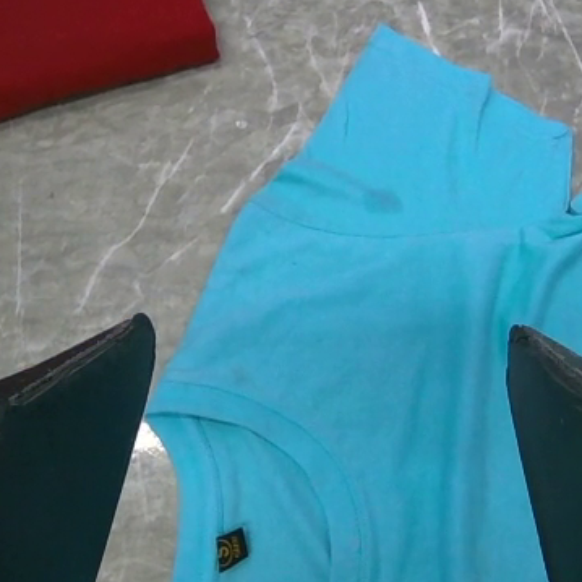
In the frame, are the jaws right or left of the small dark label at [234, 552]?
right

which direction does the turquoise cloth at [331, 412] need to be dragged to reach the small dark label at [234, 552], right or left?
left

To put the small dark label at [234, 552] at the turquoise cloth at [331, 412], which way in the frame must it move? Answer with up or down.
up

